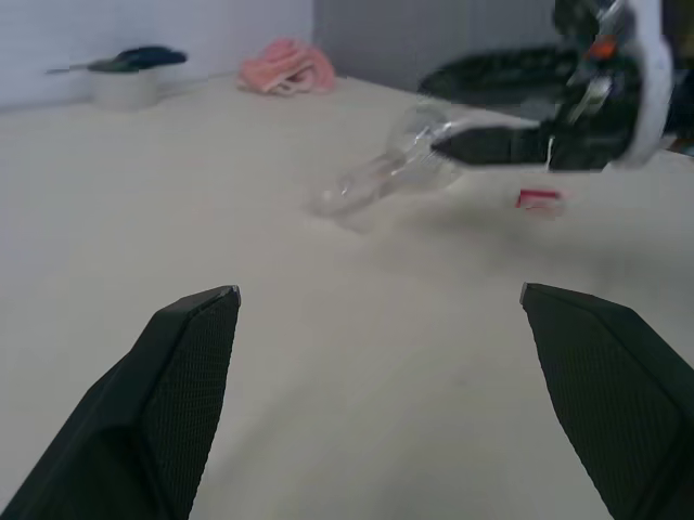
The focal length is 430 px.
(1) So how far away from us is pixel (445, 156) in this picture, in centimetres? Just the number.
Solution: 27.7
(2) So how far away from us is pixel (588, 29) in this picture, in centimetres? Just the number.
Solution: 21.3
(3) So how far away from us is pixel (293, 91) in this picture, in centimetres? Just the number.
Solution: 63.4
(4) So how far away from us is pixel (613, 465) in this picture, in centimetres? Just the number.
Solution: 7.0
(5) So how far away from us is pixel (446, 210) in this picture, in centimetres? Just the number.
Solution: 36.1
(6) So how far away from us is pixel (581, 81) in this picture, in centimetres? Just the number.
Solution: 21.3
